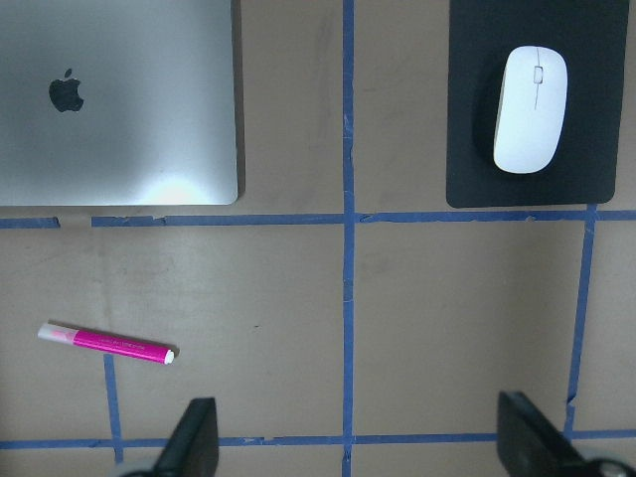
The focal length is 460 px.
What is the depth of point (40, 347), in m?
0.475
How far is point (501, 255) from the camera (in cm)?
46.1
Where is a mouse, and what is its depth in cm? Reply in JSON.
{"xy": [531, 110], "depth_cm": 41.1}
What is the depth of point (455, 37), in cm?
42.1
